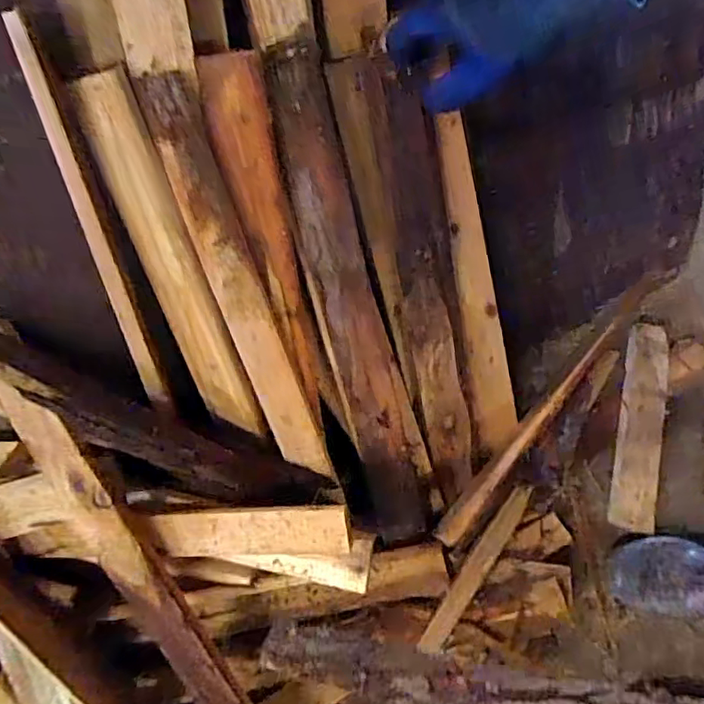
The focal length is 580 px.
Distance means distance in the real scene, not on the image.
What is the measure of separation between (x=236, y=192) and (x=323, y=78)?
0.115 metres

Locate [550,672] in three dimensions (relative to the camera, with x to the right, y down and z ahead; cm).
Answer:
(22.6, 36.5, 65.4)

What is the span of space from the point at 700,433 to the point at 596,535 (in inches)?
8.38

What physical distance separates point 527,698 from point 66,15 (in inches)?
21.37

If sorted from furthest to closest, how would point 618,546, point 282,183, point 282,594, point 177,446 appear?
point 618,546 > point 282,594 > point 177,446 > point 282,183

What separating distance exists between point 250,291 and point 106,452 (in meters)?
0.197

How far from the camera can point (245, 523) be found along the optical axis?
521 millimetres

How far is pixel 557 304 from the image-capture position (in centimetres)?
85.0

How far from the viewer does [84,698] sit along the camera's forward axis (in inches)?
19.98

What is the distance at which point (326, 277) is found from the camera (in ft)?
1.756

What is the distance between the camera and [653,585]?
0.675 metres

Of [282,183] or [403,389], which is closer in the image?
[282,183]

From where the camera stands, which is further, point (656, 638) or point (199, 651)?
point (656, 638)

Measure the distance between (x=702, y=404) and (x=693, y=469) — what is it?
98mm

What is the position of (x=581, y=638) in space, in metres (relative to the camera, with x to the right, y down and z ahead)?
(0.264, 0.330, 0.662)

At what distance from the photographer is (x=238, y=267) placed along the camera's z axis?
49.6 cm

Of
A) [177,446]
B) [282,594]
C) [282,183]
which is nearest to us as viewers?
[282,183]

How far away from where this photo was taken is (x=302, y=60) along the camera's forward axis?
45.5 centimetres

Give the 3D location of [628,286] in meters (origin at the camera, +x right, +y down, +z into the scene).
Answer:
(0.418, -0.099, 0.869)

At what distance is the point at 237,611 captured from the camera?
24.18 inches

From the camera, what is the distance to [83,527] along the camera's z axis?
0.519m

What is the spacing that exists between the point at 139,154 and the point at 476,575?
0.544 m
